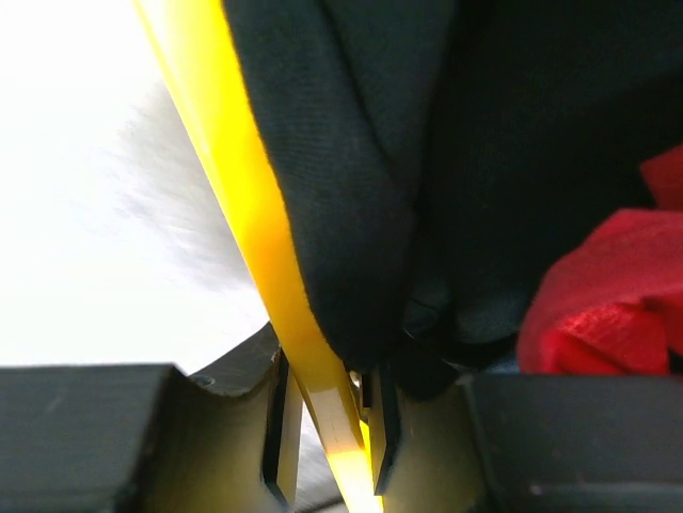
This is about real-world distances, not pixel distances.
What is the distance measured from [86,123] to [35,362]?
0.098 m

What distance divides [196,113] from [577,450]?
0.067 metres

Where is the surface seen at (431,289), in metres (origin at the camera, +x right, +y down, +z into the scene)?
(0.028, 0.010, 0.132)

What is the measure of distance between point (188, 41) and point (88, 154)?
2.74 inches

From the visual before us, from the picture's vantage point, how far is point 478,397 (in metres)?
0.034

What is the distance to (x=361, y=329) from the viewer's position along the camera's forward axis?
0.310ft

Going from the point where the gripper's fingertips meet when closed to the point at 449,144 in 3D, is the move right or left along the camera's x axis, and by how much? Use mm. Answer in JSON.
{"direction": "right", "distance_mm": 32}

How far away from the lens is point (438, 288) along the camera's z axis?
0.132 metres

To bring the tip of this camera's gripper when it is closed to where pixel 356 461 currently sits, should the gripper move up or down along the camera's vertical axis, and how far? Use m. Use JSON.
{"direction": "down", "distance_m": 0.043}

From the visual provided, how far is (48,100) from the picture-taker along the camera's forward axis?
0.339 ft

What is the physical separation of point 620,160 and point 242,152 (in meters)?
0.103

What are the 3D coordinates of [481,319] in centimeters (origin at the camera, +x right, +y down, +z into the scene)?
(4.4, 2.0, 13.1)

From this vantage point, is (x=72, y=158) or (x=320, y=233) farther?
(x=72, y=158)

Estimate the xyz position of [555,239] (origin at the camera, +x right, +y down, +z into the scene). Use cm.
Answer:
(6.3, -0.5, 12.3)

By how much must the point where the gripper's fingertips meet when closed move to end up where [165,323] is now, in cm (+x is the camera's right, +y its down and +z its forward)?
(-6.4, 0.7, 0.7)

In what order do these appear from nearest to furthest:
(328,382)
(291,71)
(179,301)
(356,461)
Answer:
(291,71), (328,382), (356,461), (179,301)

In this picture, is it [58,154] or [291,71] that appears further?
[58,154]

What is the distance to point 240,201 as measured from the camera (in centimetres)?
7.5

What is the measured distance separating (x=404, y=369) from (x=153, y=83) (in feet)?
0.308

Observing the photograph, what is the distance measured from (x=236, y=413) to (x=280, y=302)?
0.040 metres

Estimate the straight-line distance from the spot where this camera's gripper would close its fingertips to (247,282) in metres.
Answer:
0.034

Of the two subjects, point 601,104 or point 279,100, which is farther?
point 601,104

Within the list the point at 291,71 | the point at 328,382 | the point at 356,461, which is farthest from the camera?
the point at 356,461

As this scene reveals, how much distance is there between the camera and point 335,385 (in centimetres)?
10.4

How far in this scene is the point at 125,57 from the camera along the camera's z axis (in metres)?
0.102

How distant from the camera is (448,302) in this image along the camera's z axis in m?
0.135

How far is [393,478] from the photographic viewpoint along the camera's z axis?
70 mm
